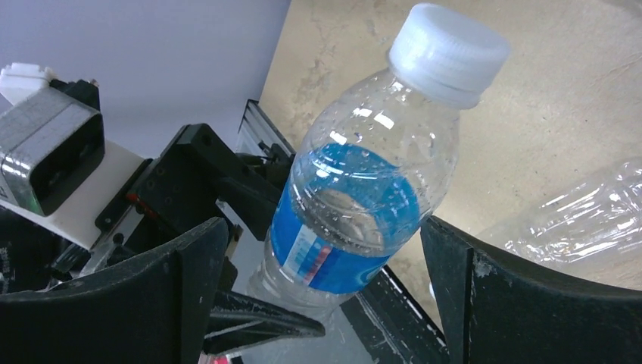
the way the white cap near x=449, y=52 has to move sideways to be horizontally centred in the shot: left.
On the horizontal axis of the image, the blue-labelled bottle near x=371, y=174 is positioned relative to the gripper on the right.
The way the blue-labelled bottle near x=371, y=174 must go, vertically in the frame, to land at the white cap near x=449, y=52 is up.
